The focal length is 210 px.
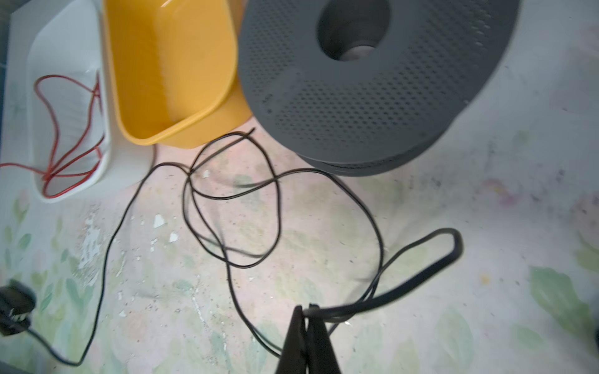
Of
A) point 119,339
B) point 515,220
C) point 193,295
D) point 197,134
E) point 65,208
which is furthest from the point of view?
point 65,208

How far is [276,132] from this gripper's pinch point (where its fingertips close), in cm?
12.6

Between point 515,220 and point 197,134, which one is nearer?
point 515,220

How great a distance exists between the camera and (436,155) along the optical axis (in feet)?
0.634

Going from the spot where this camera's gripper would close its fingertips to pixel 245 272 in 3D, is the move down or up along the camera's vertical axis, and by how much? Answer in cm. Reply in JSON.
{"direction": "down", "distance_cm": 3.4}

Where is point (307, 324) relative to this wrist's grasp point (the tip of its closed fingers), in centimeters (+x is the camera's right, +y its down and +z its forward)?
(0.2, -0.4, -1.4)

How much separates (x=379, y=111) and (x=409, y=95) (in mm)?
20

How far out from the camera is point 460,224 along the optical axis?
184 mm

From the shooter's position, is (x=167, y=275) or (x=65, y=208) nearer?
(x=167, y=275)

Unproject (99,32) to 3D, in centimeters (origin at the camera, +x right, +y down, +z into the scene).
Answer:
(-25.2, -18.8, 25.9)

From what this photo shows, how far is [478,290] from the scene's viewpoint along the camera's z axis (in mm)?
177

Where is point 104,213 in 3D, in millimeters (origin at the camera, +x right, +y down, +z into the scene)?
(-319, 26, 336)

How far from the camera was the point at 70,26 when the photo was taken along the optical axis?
310mm

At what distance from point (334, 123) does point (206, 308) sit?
25.5 centimetres

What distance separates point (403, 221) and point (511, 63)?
0.508ft

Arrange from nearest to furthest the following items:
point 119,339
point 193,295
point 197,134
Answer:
1. point 197,134
2. point 193,295
3. point 119,339

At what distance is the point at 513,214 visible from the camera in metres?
0.173

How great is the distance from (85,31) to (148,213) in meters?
0.279

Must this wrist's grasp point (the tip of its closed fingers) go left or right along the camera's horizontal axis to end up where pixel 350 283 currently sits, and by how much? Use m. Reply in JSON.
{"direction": "right", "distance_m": 0.047}

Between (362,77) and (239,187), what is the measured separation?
0.579ft

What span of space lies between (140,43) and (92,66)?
6.16 inches

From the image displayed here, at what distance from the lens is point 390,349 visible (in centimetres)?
19.5

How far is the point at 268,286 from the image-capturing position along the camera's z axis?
238 mm

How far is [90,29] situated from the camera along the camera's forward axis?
1.048 feet

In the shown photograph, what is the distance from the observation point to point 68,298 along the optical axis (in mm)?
352

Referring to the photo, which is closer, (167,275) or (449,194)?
(449,194)

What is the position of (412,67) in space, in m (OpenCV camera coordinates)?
(0.072, -0.081, 0.142)
